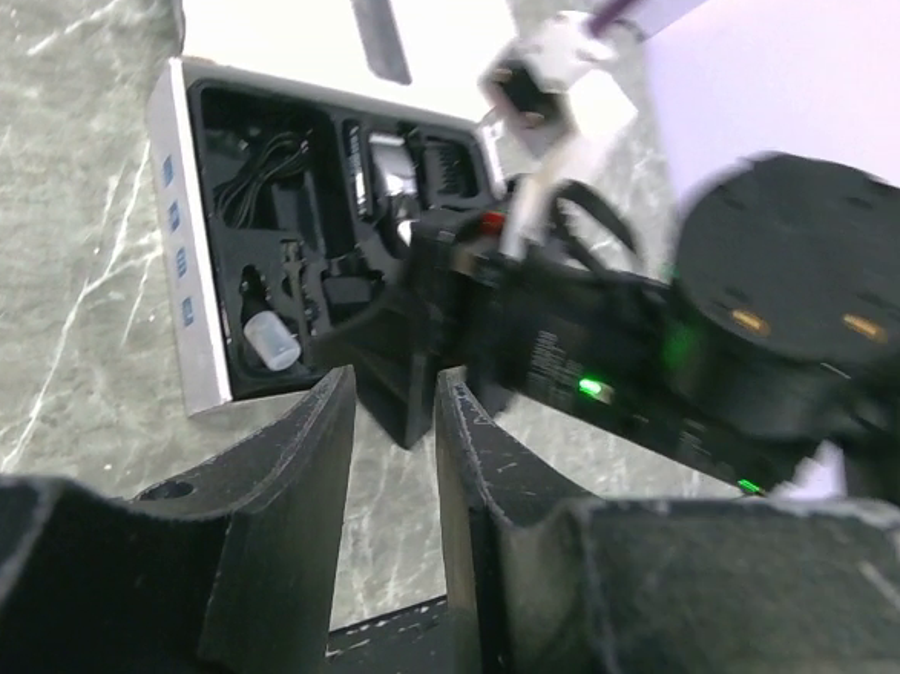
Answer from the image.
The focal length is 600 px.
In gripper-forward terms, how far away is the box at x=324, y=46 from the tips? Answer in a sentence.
The forward distance from the fingertips along the gripper's pointing direction to the box at x=324, y=46 is 0.337 m.

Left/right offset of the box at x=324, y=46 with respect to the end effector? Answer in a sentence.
The left/right gap between the gripper fingers and the box at x=324, y=46 measures 0.067 m to the left.

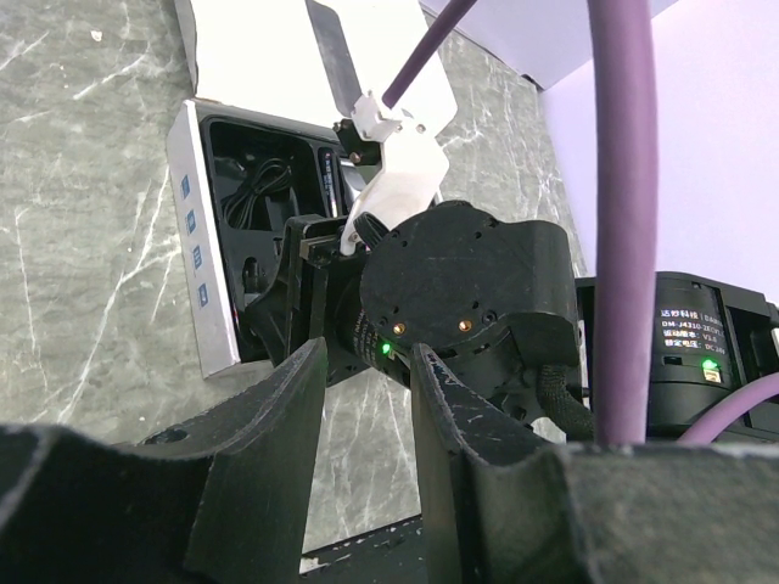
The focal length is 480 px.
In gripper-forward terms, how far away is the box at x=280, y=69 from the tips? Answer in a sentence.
The forward distance from the fingertips along the gripper's pointing direction to the box at x=280, y=69 is 0.351 m.

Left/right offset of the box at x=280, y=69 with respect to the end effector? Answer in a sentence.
The left/right gap between the gripper fingers and the box at x=280, y=69 measures 0.097 m to the left.

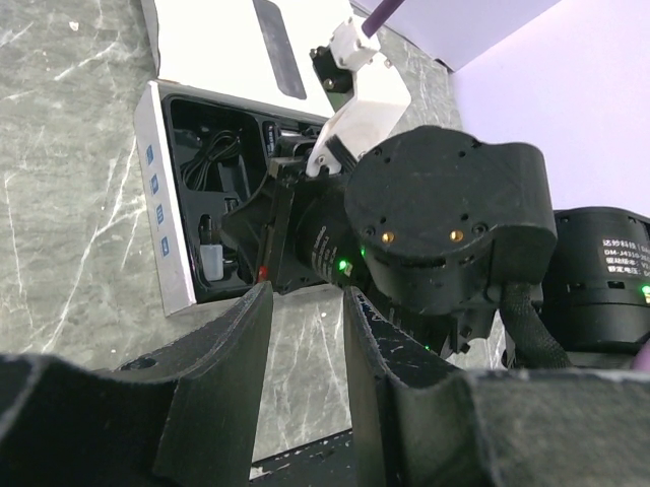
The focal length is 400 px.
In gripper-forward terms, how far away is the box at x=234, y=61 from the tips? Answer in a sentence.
The forward distance from the fingertips along the gripper's pointing direction to the box at x=234, y=61 is 0.343 m.

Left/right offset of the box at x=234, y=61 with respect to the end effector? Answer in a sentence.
The left/right gap between the gripper fingers and the box at x=234, y=61 measures 0.095 m to the left.

